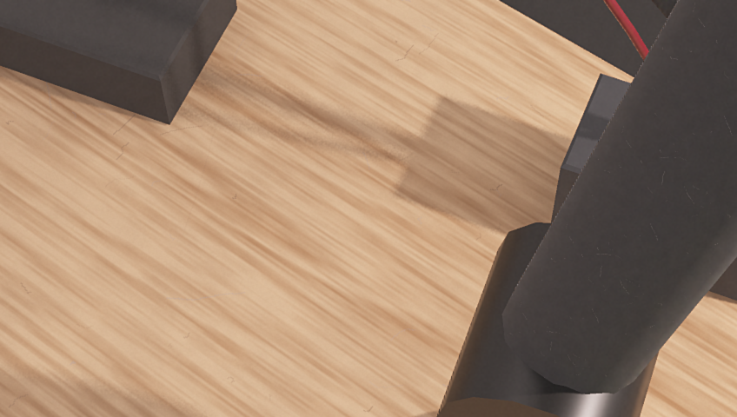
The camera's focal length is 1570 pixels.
Point (12, 73) is less than 54 in from camera, true?
yes
Estimate the distance between the camera and point (188, 60). Reply in plain English.
36.2 in, roughly.
Is the gap between the camera and point (676, 215) smaller than 30 in?
yes
